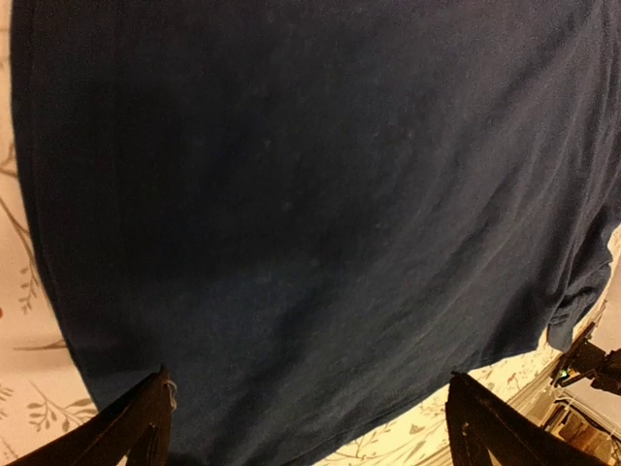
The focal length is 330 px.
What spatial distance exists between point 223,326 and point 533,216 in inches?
8.22

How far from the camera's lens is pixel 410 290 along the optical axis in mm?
150

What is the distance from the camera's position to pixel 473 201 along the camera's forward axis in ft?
0.51

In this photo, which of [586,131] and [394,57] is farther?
[586,131]

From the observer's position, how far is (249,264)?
4.26 inches

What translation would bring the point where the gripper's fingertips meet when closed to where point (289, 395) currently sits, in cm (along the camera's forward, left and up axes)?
(4.5, 0.9, -2.5)

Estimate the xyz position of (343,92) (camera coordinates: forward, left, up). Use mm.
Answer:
(103, -12, 45)

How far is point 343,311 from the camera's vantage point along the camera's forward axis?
0.438 ft

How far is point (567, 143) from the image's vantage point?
0.19 meters

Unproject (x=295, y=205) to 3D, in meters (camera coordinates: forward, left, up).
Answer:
(0.108, 0.004, 0.008)

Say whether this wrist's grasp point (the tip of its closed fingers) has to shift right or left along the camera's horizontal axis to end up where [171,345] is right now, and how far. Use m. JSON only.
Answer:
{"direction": "left", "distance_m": 0.048}

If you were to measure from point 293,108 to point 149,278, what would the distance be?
0.07 metres

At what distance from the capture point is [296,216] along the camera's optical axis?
0.11 m

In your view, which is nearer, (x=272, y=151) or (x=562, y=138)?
(x=272, y=151)

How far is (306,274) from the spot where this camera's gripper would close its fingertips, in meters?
0.04

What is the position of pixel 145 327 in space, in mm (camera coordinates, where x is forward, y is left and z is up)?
(99, 54, -33)

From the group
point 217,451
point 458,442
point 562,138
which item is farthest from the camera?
point 562,138

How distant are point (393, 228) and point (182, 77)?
3.75 inches

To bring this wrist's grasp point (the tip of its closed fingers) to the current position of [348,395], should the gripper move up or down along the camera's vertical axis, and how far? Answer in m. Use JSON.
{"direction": "down", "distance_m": 0.036}

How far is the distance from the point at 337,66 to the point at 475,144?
0.09 metres

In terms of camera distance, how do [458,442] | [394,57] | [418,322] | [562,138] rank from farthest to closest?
[562,138], [418,322], [394,57], [458,442]

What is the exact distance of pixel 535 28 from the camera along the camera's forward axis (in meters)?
0.14

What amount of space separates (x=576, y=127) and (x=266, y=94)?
0.25 metres

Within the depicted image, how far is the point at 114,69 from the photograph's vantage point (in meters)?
0.07

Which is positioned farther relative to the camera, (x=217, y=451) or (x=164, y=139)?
(x=217, y=451)

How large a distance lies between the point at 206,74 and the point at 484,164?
5.42 inches

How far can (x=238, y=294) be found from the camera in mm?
110
